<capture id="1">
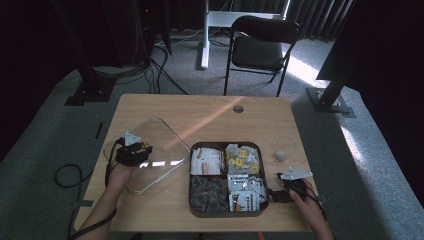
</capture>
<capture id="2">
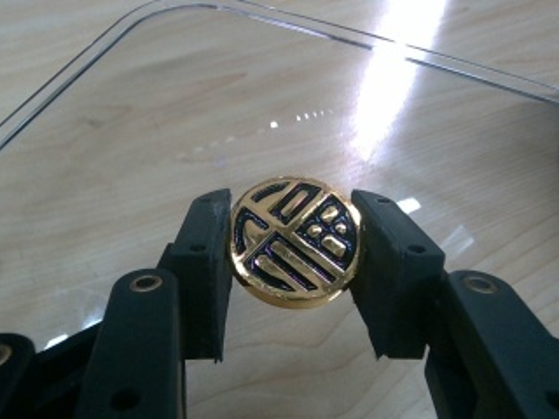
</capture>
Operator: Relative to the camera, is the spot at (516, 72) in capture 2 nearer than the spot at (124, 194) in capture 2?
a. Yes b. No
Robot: b.
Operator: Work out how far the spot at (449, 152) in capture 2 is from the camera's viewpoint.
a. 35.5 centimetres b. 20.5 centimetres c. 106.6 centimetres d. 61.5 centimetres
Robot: b.
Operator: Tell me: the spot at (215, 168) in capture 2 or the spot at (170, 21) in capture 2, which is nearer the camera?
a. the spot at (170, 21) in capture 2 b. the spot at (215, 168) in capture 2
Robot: b.
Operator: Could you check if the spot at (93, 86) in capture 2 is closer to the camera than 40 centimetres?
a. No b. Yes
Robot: b.
